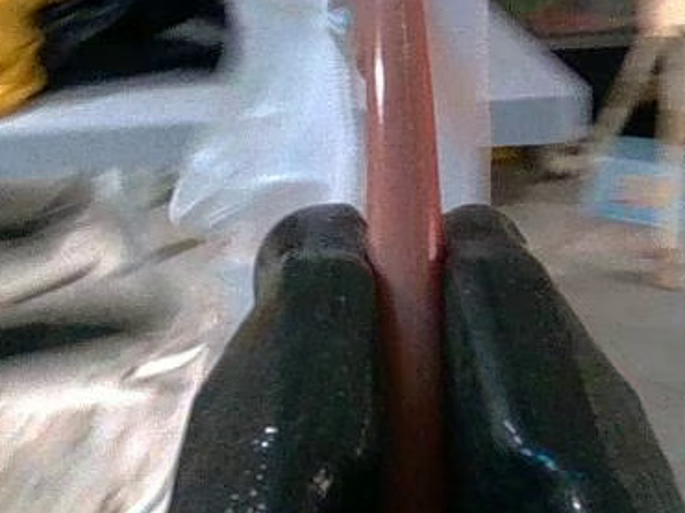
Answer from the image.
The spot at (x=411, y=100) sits 4.1 in from the camera.
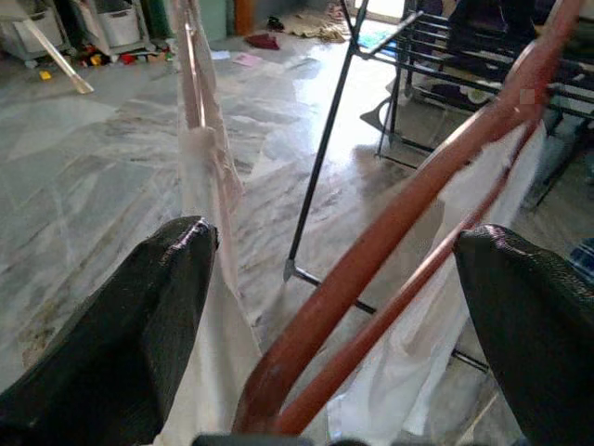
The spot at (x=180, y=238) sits 3.1 in from the camera.
